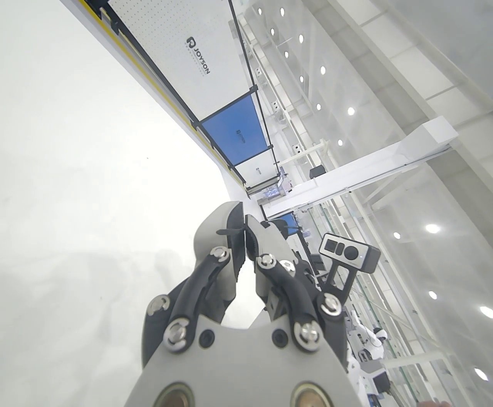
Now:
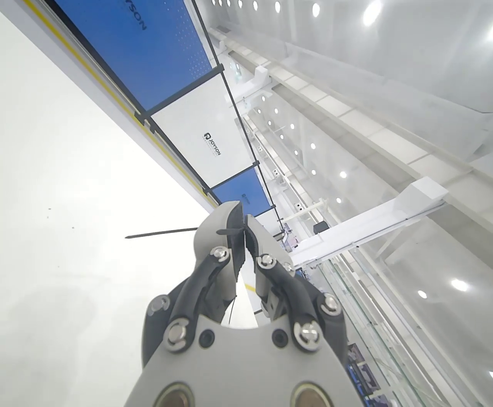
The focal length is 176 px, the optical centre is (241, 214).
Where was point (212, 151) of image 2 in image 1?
[199, 67]
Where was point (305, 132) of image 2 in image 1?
[315, 48]
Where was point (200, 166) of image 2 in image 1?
[187, 91]
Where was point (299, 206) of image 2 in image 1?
[297, 148]
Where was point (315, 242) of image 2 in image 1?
[309, 187]
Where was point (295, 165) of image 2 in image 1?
[298, 97]
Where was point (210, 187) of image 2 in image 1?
[199, 120]
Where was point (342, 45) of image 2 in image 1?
out of view
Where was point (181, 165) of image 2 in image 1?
[164, 90]
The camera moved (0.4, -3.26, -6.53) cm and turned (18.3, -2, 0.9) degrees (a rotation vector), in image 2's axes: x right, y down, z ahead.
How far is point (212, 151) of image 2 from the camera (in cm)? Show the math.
In image 1: (199, 67)
Lens distortion: small
Corrected for the turn = (199, 67) rotated by (-18.3, 2, -0.9) degrees = (211, 146)
Disparity in y = 146 - 151 = -5 px, too small to triangulate
Estimated depth ≈ 217.3 cm
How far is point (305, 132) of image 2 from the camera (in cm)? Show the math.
In image 1: (315, 48)
Lens distortion: too large to triangulate
Estimated depth ≈ 480.5 cm
